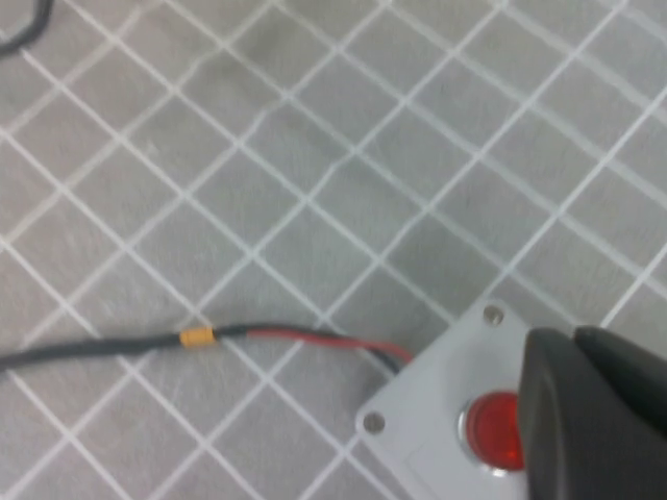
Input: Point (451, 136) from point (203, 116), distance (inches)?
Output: Roughly 4.9 inches
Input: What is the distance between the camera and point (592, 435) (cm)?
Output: Roughly 7.7 centimeters
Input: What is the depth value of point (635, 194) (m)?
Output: Roughly 0.295 meters
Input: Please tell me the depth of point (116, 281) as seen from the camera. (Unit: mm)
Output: Roughly 300 millimeters
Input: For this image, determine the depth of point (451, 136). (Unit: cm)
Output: Roughly 31.1 centimeters
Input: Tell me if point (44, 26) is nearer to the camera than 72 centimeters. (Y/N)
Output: Y
